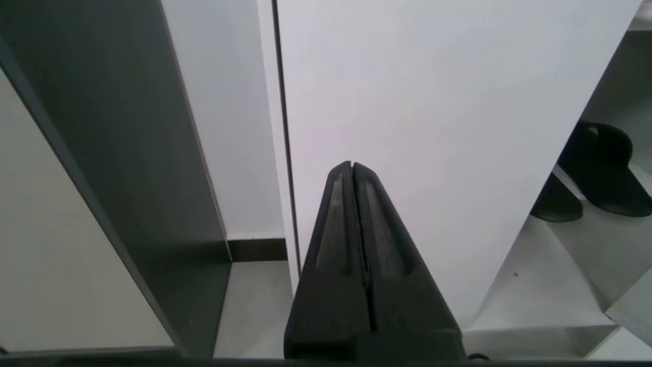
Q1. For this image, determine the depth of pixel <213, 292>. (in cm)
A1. 61.1 cm

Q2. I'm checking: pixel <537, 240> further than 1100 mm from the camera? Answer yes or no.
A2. No

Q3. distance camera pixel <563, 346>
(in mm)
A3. 543 mm

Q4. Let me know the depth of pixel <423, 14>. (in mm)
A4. 210 mm

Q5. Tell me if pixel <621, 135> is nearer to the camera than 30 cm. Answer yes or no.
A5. No

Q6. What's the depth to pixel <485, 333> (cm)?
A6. 50.7 cm

